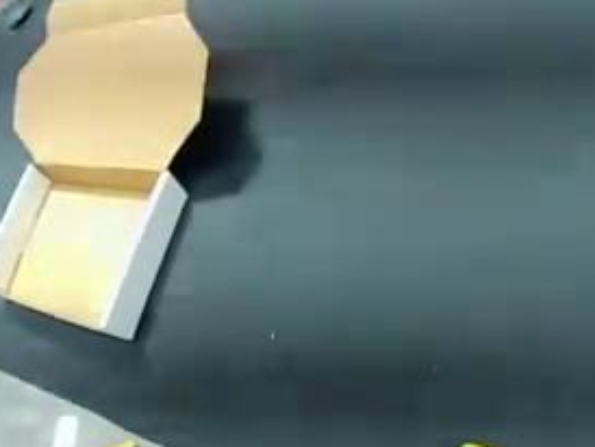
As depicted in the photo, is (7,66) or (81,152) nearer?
(81,152)

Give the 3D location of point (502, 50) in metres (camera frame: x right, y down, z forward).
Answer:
(0.203, -0.177, 0.400)

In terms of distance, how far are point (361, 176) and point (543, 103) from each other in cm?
18.8

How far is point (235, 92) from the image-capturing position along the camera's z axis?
45.4 cm

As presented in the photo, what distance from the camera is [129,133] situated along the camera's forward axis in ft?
1.261

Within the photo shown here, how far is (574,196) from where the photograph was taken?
322 millimetres

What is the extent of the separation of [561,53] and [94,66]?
0.461 metres

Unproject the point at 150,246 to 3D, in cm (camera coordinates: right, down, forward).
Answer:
(-12.3, 1.8, 37.0)

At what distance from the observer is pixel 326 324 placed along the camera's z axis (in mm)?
330

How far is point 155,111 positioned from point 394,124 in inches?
8.13

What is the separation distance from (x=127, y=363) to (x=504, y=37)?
47.7 centimetres

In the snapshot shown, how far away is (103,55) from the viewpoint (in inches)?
15.37

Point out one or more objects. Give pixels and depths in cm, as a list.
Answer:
- box [85, 250]: 41.5 cm

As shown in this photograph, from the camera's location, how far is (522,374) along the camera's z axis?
0.279 meters

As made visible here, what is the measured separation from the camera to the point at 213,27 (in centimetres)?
51.7

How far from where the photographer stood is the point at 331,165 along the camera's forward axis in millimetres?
386

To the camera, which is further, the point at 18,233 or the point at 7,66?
the point at 7,66

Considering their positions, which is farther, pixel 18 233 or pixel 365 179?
pixel 18 233
